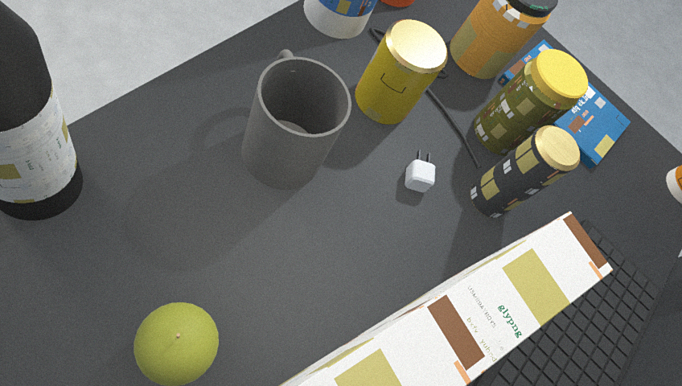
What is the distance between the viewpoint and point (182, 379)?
1.270 feet

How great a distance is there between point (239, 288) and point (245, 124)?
0.187 m

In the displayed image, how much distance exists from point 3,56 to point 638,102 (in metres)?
2.289

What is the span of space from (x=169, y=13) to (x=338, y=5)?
1.096 metres

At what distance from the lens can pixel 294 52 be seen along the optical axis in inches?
24.43

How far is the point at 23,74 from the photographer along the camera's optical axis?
0.985 feet

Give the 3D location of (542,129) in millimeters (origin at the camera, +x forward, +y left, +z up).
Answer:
(504, -206, 65)

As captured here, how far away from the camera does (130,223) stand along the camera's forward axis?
0.470 meters

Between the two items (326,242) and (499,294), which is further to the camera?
(326,242)

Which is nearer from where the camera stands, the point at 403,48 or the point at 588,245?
the point at 588,245

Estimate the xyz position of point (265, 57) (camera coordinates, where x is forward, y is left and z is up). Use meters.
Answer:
(0.603, 0.092, 0.166)

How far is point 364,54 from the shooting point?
0.656 metres

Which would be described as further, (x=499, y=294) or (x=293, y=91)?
(x=293, y=91)

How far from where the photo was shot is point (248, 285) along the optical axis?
18.86 inches

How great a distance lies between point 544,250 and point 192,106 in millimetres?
386

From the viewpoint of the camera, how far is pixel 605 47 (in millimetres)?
2145

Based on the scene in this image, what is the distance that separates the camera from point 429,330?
0.317m
